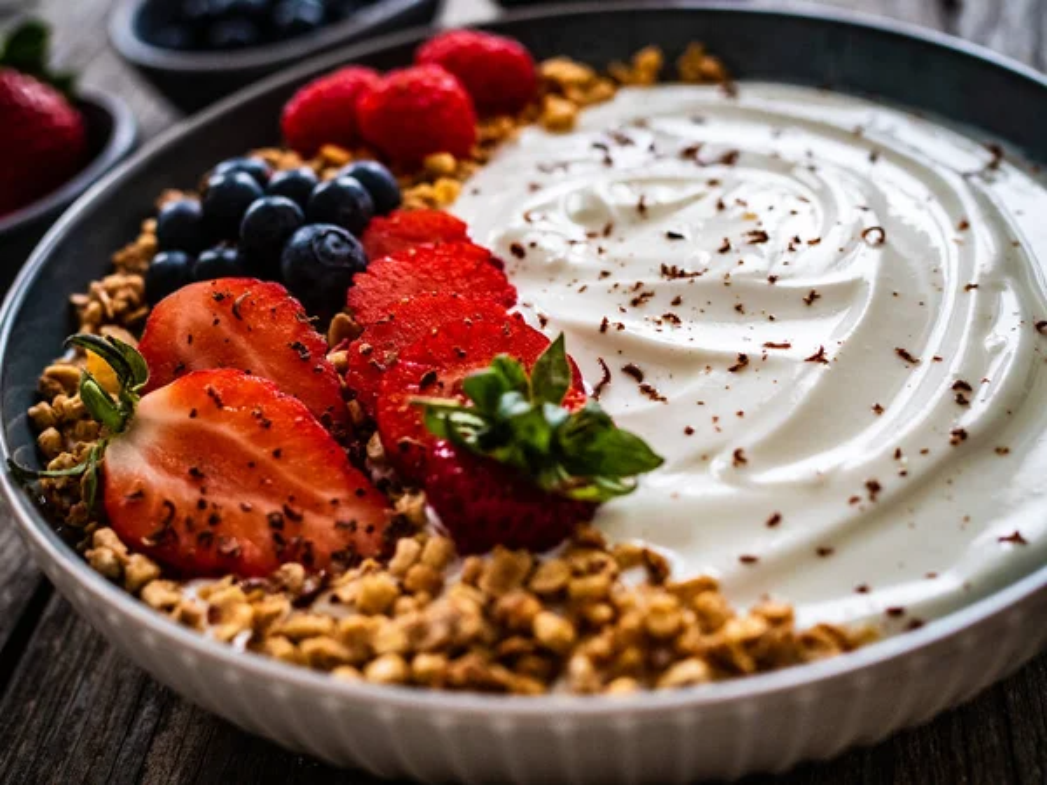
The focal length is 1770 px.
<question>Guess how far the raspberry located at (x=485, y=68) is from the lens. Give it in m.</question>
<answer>About 0.297 m.</answer>
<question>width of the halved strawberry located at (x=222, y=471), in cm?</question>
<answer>Approximately 2.6 cm.</answer>
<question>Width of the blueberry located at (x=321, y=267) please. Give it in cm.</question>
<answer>I'd say 1.3 cm.</answer>
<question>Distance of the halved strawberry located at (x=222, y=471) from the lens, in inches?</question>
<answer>It's 8.6 in away.</answer>
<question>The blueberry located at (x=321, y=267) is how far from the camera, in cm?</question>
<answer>Maybe 24.8 cm.</answer>
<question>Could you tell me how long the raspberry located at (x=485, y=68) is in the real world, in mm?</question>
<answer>Roughly 20 mm at its longest.</answer>
